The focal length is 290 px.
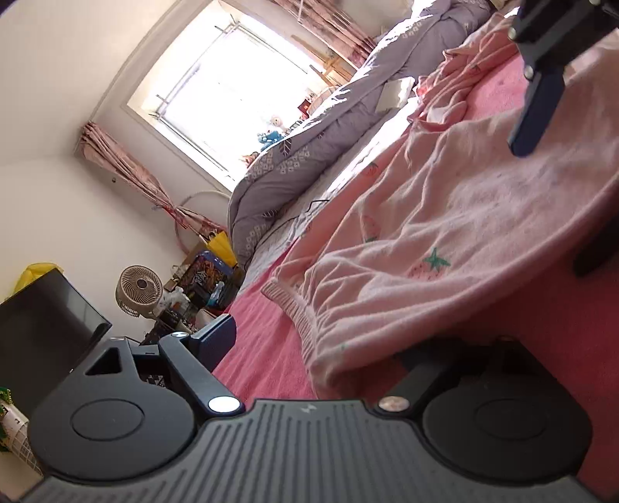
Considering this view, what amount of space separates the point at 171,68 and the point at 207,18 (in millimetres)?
672

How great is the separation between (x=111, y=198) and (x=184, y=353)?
9.648ft

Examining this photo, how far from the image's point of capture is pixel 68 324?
1.071 meters

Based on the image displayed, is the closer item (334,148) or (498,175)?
(498,175)

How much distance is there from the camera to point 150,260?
217.6 centimetres

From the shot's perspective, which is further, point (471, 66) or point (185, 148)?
point (185, 148)

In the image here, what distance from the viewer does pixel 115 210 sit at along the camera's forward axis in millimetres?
2222

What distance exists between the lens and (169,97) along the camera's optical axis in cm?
274.3

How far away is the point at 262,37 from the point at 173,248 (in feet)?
7.939

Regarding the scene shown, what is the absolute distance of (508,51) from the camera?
1.005 feet

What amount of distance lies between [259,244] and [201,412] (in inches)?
40.40

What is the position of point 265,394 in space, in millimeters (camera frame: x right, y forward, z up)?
(-36, 208, -114)

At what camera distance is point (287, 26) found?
80.49 inches

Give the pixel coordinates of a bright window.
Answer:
[231,89]

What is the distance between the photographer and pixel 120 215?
2.229 meters

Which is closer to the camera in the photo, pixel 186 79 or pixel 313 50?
pixel 313 50

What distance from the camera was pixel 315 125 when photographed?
1.013 metres

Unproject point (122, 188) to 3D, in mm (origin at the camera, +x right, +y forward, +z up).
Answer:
(-1890, 2396, 634)
